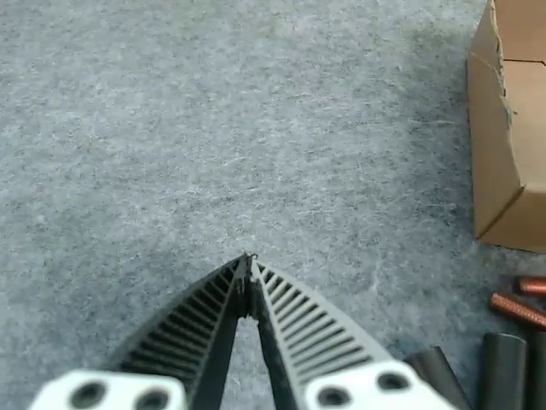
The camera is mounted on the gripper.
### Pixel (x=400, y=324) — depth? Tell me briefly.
7.2 inches from the camera.

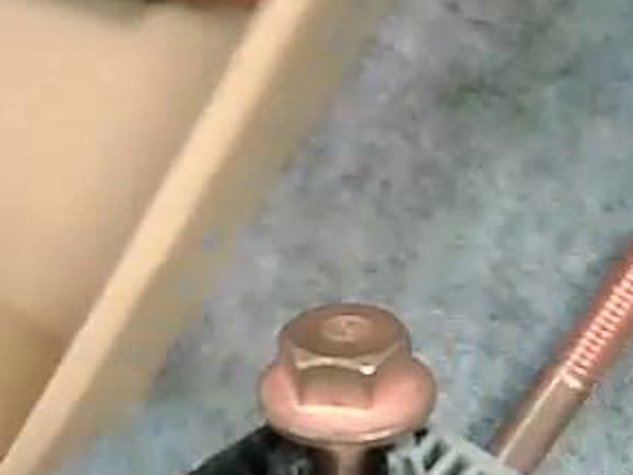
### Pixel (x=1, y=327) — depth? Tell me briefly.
7.7 inches from the camera.

